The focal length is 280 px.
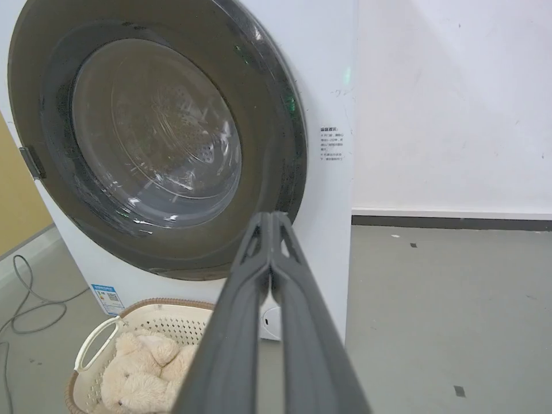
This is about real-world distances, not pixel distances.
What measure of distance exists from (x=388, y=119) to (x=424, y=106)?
9.5cm

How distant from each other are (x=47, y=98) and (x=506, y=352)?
3.199 ft

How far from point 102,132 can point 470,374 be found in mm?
834

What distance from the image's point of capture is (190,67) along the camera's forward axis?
38.1 centimetres

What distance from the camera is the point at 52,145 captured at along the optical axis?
0.46m

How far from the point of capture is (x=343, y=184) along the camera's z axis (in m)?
0.40

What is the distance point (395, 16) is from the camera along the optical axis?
69.6 cm

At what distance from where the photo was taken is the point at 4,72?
0.43 metres

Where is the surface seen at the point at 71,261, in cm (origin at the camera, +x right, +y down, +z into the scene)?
(-75.9, 20.2, 100.2)

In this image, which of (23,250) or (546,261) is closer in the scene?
(546,261)

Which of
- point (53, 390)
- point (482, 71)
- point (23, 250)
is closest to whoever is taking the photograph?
point (53, 390)

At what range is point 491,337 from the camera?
0.61 meters

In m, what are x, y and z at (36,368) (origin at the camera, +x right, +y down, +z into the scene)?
(-0.574, 0.388, 0.631)

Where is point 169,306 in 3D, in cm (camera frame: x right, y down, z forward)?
(-22.4, 21.0, 58.6)

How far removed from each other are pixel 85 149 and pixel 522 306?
1.00 metres

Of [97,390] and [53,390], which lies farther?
[53,390]

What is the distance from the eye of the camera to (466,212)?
91.0 centimetres

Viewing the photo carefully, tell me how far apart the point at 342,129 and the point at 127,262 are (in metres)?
0.47

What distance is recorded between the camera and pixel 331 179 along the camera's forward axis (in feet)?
1.32

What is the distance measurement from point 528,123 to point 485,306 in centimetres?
50.6

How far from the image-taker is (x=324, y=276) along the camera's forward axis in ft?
1.63

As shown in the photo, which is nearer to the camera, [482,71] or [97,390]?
[97,390]

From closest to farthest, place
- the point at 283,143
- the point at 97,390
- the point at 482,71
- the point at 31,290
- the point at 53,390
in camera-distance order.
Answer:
the point at 283,143 < the point at 97,390 < the point at 53,390 < the point at 482,71 < the point at 31,290
